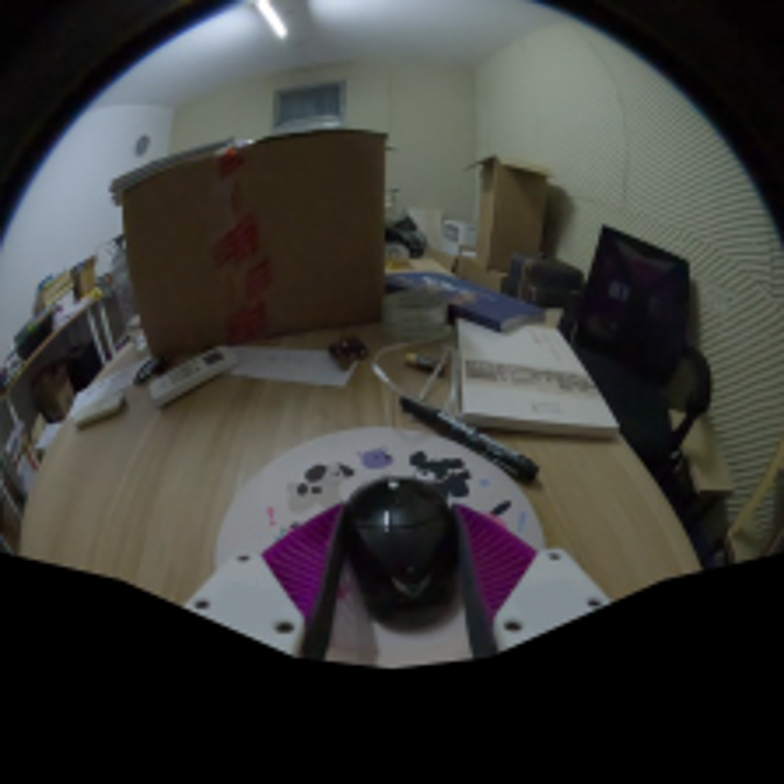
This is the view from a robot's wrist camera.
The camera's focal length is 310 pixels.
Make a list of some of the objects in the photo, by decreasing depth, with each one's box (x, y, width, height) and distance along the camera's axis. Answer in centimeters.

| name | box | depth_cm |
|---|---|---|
| cardboard box | [455, 256, 49, 38] | 228.5 |
| cardboard box | [472, 158, 78, 115] | 159.3 |
| blue book | [385, 273, 161, 59] | 45.9 |
| white paper sheet | [231, 346, 126, 42] | 39.2 |
| cardboard box | [122, 130, 263, 227] | 36.3 |
| white remote control | [150, 346, 88, 60] | 36.2 |
| white book | [458, 318, 162, 120] | 33.5 |
| black marker pen | [399, 399, 140, 84] | 23.6 |
| round mouse pad | [214, 427, 332, 238] | 23.2 |

